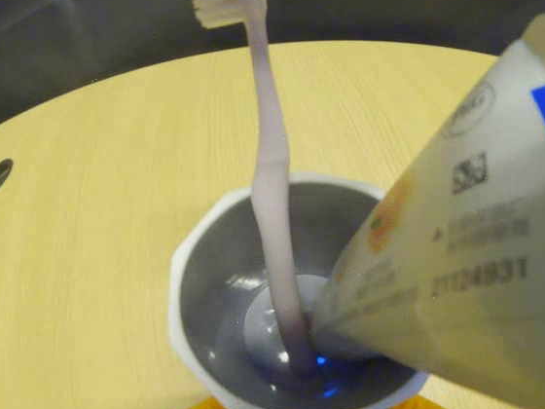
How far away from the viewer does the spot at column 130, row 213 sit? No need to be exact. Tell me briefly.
Estimated at 22 centimetres.

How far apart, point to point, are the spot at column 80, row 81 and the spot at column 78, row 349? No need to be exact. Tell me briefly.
roughly 56 centimetres

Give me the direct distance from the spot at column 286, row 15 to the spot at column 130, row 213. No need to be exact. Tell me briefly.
They're about 41 centimetres apart.

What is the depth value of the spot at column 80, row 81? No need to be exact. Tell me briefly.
48 centimetres or so.

